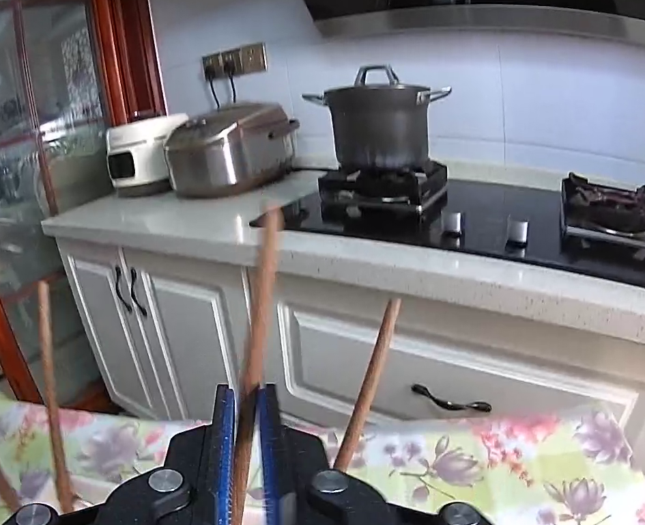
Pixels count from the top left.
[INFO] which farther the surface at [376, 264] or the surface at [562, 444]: the surface at [376, 264]
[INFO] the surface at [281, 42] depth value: 112.2 cm
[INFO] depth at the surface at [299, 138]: 122.3 cm
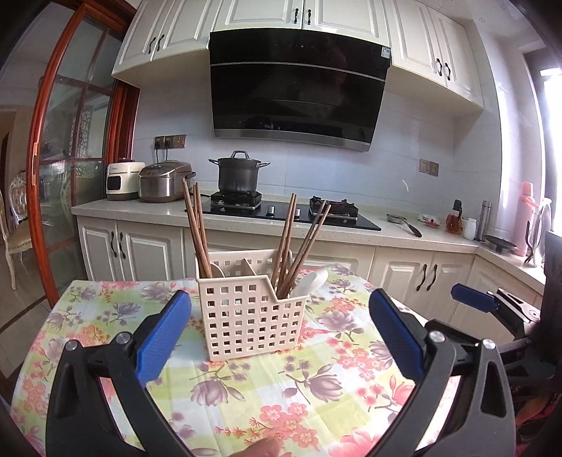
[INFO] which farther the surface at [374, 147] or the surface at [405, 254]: the surface at [374, 147]
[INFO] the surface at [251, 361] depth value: 28.1 cm
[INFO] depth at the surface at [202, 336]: 31.9 cm
